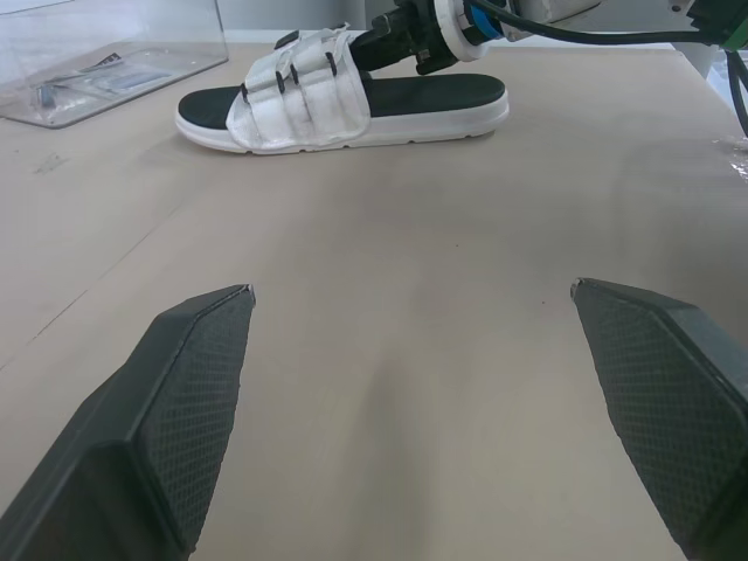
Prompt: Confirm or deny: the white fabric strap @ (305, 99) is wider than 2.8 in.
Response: yes

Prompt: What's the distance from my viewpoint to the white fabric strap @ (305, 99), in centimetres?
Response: 33.1

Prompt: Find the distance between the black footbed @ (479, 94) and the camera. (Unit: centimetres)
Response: 36.4

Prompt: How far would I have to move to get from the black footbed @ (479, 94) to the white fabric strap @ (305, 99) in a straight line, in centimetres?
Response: 13.7

